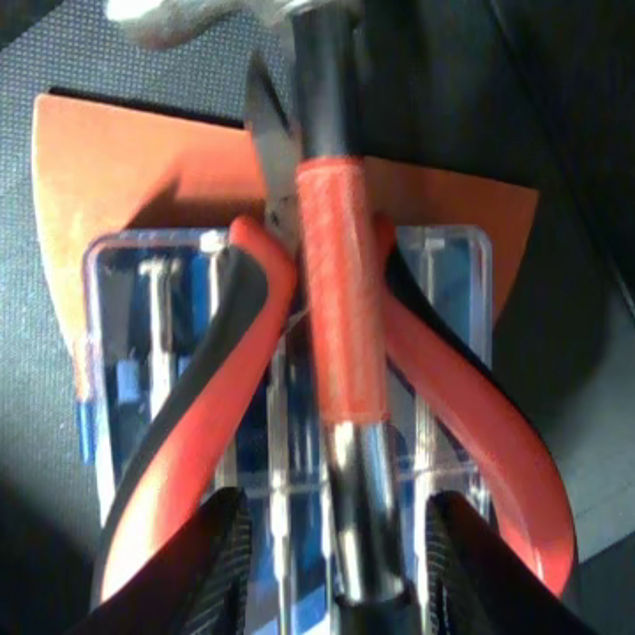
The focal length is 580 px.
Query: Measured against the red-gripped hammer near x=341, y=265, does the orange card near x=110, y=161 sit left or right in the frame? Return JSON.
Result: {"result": "left"}
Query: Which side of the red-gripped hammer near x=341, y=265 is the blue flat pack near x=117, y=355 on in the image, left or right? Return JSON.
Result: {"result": "left"}
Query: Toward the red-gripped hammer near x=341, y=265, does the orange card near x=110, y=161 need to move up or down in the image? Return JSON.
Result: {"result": "down"}
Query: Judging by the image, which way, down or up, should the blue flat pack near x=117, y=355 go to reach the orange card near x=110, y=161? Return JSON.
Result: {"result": "up"}
